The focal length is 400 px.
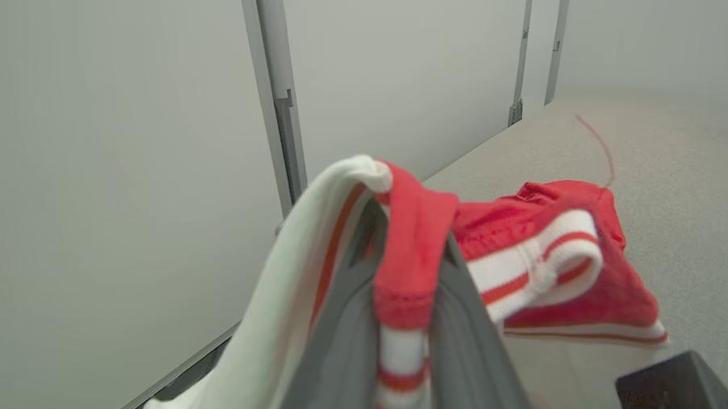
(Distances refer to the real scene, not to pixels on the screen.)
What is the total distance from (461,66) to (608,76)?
54.4cm

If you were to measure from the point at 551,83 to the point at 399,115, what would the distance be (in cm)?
74.0

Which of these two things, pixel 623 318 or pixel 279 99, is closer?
pixel 623 318

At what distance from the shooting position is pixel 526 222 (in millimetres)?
102

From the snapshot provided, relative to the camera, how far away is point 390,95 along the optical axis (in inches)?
37.06

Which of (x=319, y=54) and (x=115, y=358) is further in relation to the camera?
(x=319, y=54)

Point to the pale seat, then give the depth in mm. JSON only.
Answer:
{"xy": [710, 224], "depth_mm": 499}

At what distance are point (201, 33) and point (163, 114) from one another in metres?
0.133

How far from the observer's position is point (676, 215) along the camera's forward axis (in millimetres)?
525

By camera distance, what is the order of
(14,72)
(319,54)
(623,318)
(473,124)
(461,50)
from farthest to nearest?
(473,124), (461,50), (319,54), (14,72), (623,318)

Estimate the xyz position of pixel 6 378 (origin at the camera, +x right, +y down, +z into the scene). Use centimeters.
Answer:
(-46.7, 22.7, 55.7)

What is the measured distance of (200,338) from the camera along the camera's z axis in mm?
773

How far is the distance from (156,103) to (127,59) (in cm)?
6.8

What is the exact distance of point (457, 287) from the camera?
0.070 m

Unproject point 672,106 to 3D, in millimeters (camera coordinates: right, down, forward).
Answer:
(836, -266, 949)

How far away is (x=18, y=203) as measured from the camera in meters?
0.507

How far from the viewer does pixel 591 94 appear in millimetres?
1076

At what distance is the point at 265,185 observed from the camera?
77.1 centimetres
